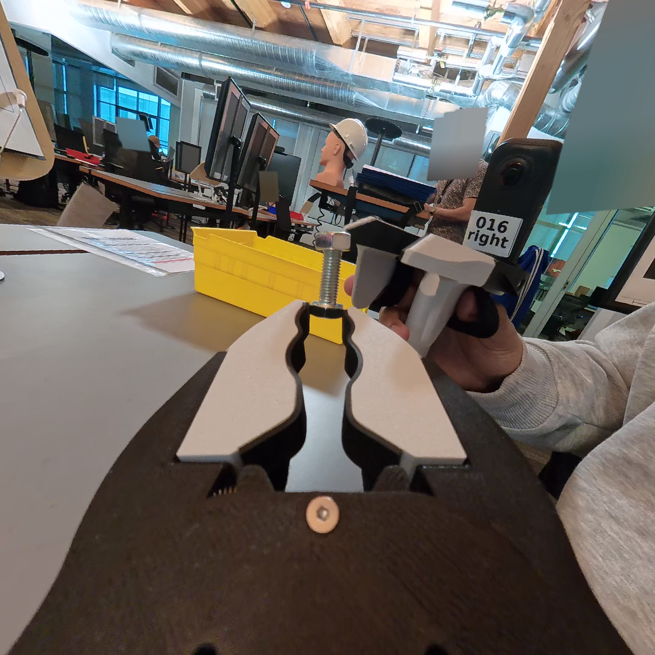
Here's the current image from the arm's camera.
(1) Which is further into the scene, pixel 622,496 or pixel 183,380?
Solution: pixel 183,380
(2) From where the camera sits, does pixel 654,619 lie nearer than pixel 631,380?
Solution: yes
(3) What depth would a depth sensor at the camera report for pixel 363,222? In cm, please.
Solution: roughly 14.6 cm
